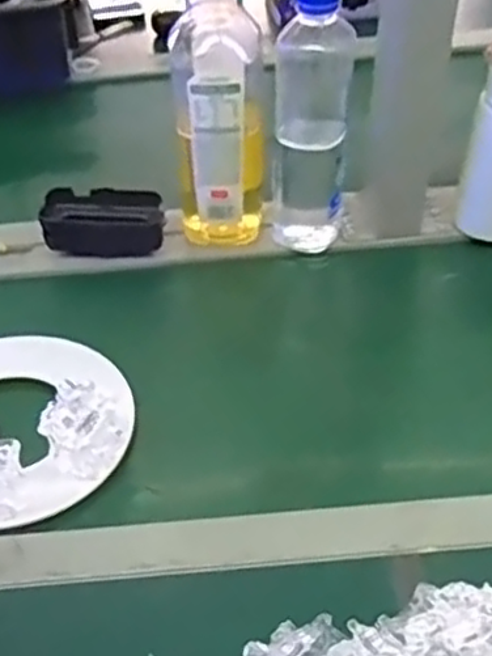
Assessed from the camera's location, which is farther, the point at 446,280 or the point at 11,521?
the point at 446,280

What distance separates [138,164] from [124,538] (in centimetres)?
68.8

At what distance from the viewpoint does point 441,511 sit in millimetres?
533

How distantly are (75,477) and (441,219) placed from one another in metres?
0.433

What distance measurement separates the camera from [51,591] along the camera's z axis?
1.585ft

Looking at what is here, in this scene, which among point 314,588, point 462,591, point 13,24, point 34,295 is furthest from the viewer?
point 13,24

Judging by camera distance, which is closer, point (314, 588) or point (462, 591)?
point (462, 591)

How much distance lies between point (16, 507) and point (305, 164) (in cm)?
40.8

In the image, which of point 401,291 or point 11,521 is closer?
point 11,521

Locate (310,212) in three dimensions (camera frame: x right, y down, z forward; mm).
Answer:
(57, -98, 764)

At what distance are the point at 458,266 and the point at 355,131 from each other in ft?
0.531

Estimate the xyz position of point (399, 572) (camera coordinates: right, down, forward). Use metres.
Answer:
(0.098, 0.154, 0.491)

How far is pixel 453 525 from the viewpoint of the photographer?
0.526 m

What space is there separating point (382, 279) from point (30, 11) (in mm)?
499

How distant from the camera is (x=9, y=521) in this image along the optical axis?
521 mm

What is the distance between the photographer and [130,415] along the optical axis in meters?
0.585

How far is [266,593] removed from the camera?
19.02 inches

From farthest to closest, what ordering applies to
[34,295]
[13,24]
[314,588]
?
[13,24], [34,295], [314,588]

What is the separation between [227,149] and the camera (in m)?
0.705

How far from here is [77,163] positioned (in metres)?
1.104

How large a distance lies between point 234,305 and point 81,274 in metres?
0.143

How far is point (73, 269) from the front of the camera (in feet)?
2.450

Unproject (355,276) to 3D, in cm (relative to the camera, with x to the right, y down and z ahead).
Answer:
(9.8, -4.2, 75.8)
